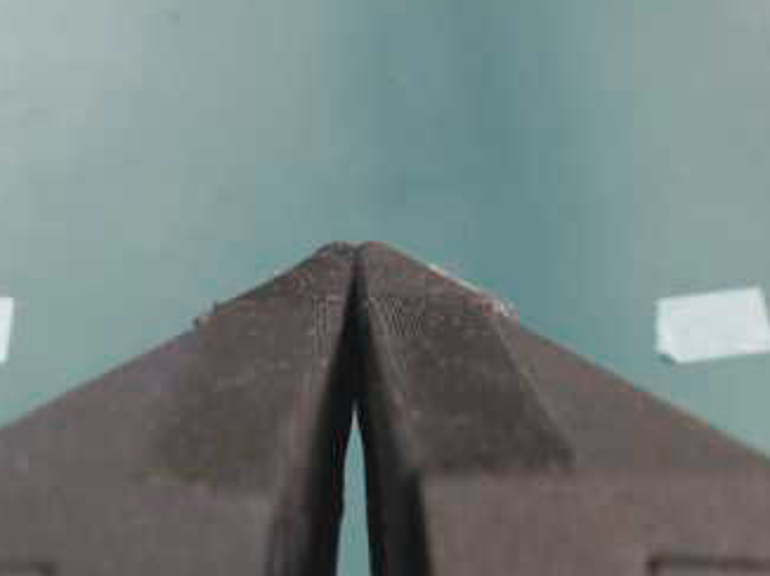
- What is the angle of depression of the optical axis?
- 50 deg
